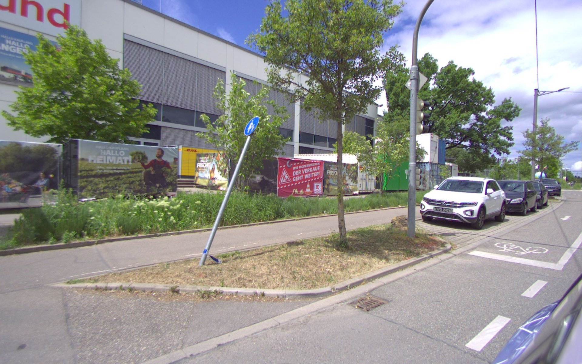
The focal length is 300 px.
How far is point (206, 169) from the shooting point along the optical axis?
56.0 ft

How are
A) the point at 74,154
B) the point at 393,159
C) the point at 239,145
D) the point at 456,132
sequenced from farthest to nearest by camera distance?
1. the point at 456,132
2. the point at 393,159
3. the point at 74,154
4. the point at 239,145

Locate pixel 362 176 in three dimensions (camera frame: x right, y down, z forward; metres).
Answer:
(5.11, -0.10, 20.52)

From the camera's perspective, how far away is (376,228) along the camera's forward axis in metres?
8.02

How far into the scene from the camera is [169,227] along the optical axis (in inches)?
271

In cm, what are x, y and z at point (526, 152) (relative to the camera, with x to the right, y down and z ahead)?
(1864, -193, 2341)

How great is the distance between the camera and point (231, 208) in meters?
8.10

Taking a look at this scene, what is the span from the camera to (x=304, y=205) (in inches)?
389

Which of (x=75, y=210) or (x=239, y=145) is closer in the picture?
(x=75, y=210)

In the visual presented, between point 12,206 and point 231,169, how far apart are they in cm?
643

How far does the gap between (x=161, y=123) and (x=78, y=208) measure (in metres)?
15.0

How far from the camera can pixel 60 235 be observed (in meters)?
5.61

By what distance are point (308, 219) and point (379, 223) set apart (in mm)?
2078

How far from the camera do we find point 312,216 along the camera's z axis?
9.59m

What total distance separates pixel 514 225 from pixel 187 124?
62.2 feet

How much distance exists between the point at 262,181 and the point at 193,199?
6.72 m

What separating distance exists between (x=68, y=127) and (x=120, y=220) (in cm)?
900

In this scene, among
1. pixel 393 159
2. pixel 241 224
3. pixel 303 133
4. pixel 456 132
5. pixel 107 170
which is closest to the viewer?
pixel 241 224

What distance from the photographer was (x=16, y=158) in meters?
8.98

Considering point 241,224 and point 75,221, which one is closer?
point 75,221

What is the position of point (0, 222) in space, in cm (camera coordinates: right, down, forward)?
(-707, 104, 742)

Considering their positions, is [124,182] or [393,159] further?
[393,159]

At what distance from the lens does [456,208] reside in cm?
918
